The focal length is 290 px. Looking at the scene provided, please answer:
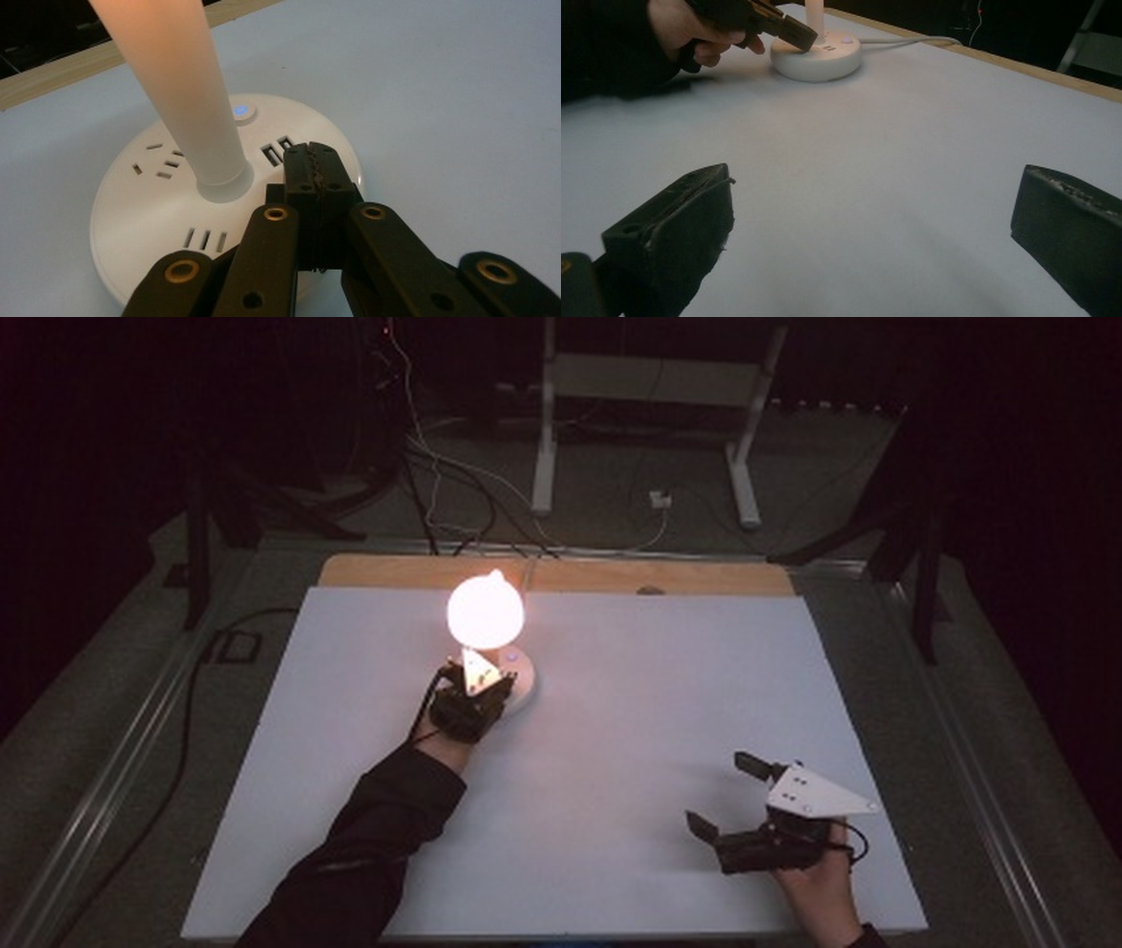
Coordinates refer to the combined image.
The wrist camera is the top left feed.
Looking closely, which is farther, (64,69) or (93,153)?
(64,69)

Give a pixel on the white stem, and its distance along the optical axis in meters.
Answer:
(181, 99), 0.077 meters

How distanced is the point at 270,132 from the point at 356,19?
7.04 inches

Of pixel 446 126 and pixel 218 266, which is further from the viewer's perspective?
pixel 446 126

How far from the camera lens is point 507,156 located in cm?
15.1

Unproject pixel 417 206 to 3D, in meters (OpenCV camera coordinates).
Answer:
(0.067, 0.024, 0.137)

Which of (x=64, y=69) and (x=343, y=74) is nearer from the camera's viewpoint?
(x=343, y=74)

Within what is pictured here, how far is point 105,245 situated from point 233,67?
15.8cm

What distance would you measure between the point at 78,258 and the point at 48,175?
2.63 inches

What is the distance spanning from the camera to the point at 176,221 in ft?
0.363

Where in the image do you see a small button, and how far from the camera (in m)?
(243,111), 0.143 m

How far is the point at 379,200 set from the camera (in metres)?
0.141

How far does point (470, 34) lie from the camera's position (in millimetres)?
225

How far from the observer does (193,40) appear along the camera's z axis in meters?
0.067

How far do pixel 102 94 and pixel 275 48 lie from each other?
0.139m

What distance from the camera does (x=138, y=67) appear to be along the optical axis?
6.9 centimetres

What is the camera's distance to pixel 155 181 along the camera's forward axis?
12.4 centimetres

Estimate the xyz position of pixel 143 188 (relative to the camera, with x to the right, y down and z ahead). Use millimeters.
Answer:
(-58, 13, 122)

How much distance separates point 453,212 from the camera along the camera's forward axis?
0.439ft
